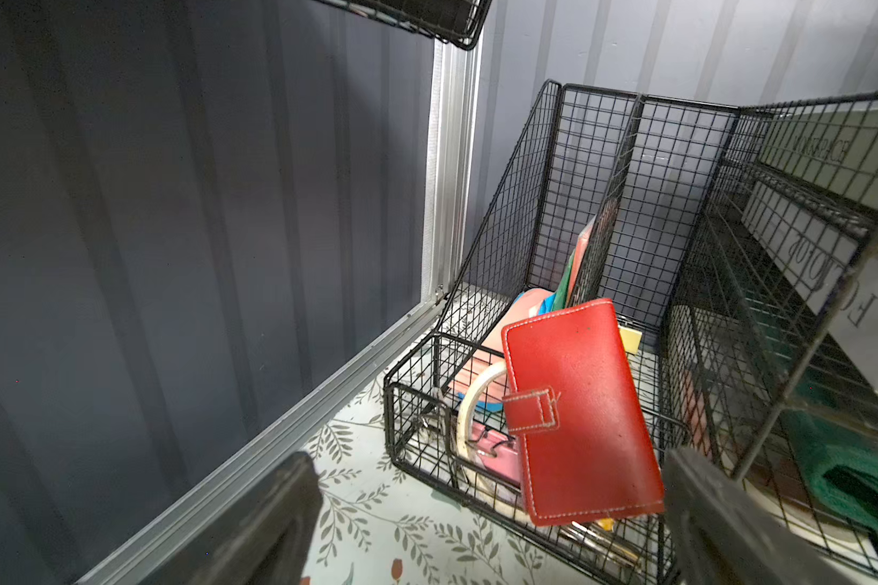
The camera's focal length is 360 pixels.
**tool tip to the red wallet, distance please
a. 8.5in
b. 4.7in**
b

